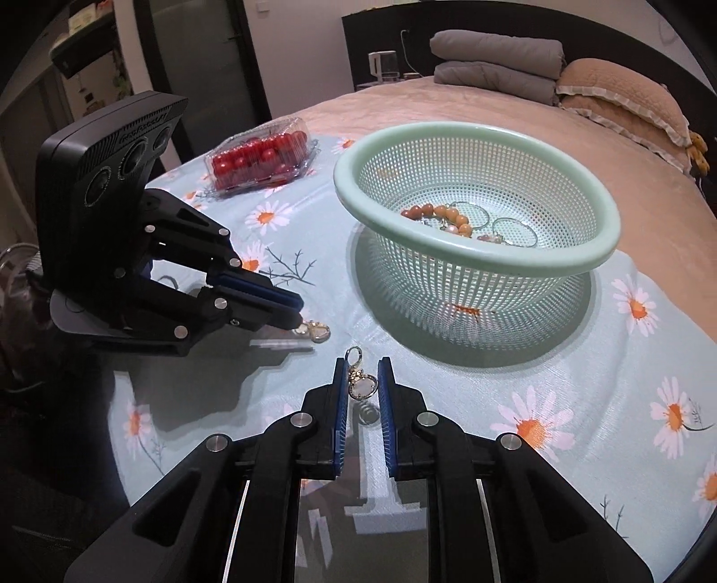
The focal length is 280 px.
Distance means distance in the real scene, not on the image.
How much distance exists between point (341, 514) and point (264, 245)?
23.2cm

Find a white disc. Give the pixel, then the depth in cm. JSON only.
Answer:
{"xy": [362, 387], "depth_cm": 12.1}

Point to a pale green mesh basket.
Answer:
(475,265)

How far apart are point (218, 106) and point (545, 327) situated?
1968mm

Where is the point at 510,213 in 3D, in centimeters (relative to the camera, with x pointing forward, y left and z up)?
(23.7, -15.3, 8.5)

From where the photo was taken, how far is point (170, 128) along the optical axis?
0.100m

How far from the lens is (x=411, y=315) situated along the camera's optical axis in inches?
7.26

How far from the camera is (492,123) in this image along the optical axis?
0.446 metres

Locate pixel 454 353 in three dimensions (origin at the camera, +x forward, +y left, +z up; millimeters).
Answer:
(162, -60, -34)

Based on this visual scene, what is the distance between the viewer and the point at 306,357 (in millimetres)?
175

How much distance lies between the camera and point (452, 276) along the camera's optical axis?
141mm

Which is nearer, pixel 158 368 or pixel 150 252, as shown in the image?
pixel 150 252

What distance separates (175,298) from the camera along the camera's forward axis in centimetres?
11.8

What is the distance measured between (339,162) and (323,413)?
16.2cm

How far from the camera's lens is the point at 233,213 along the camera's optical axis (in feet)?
1.021

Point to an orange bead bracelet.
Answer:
[442,215]

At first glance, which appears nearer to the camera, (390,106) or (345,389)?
(345,389)

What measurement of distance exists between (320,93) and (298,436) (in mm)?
2335

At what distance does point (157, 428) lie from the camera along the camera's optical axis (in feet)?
0.489

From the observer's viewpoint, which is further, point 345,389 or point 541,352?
point 541,352
